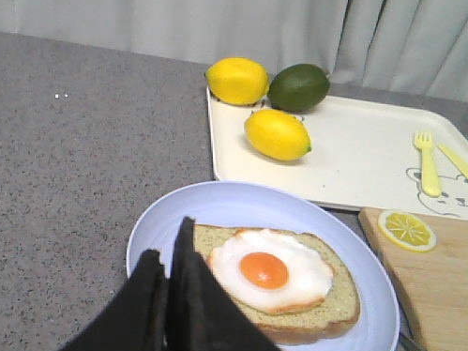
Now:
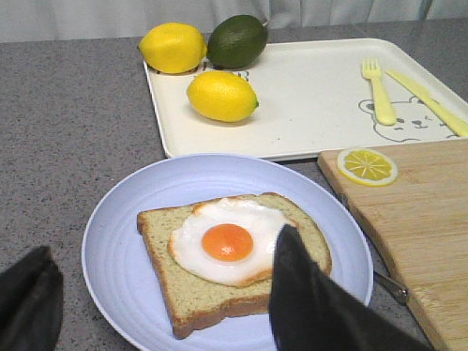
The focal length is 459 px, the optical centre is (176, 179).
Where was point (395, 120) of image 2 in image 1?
[439, 193]
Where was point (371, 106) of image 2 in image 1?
[418, 175]
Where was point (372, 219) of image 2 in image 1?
[404, 280]
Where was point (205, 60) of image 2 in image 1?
[265, 98]
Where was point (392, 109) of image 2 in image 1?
[438, 182]
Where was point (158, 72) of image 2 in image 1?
[219, 100]
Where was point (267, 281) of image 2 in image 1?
[296, 315]
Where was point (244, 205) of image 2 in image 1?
[284, 239]
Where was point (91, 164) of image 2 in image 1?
[143, 171]
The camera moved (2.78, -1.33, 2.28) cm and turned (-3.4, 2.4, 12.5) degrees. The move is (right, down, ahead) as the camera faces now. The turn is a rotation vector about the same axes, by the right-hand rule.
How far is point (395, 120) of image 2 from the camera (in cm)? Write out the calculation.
In image 1: (439, 193)
Lens distortion: small
Corrected for the turn = (439, 193) rotated by (3.4, -2.4, -12.5) degrees = (409, 112)
Parallax in x = 409 - 395 = 14 px
Pixels from centre = 409 - 176 = 233 px
Depth = (focal length * move right - pixels from centre * move ahead) / parallax = (459 * 2.78 - 233 * 2.28) / 14 = (1276.02 - 531.24) / 14 = 744.78 / 14 = 53.2 cm
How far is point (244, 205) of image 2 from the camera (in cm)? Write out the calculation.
In image 1: (284, 239)
Lens distortion: small
Corrected for the turn = (284, 239) rotated by (3.4, -2.4, -12.5) degrees = (271, 189)
Parallax in x = 271 - 244 = 27 px
Pixels from centre = 271 - 176 = 95 px
Depth = (focal length * move right - pixels from centre * move ahead) / parallax = (459 * 2.78 - 95 * 2.28) / 27 = (1276.02 - 216.6) / 27 = 1059.42 / 27 = 39.2 cm
